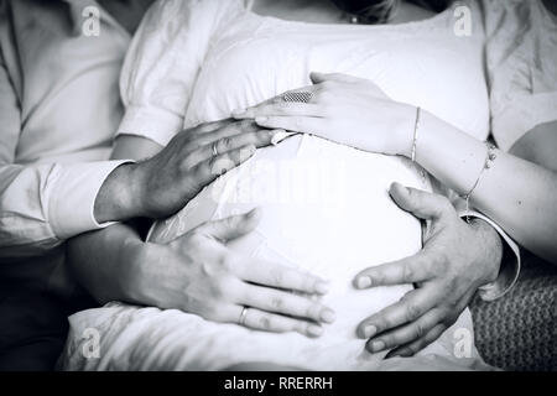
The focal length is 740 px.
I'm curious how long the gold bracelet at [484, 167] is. 70 millimetres
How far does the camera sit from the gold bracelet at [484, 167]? 655 millimetres
